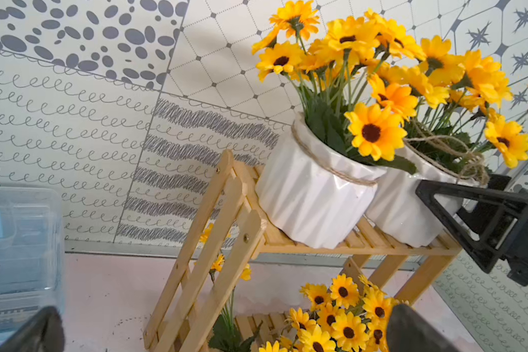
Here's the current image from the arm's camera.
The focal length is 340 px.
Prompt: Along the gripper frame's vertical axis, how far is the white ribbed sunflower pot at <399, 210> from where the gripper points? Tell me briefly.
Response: Move 4.9 inches down.

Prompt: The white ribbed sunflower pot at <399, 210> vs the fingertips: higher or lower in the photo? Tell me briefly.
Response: In the photo, the white ribbed sunflower pot at <399, 210> appears higher than the fingertips.

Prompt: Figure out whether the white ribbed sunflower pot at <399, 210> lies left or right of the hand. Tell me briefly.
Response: Easy: right.

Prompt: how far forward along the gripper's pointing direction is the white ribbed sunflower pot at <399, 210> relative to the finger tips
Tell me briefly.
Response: About 7.9 inches along the axis.

